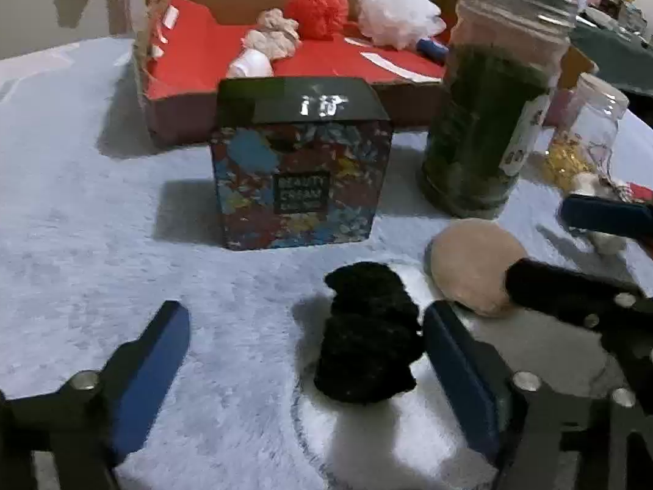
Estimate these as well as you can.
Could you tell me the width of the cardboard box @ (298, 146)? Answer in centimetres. 6.6cm
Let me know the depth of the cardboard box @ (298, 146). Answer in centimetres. 13.3cm
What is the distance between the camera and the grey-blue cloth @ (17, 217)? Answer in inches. 6.5in
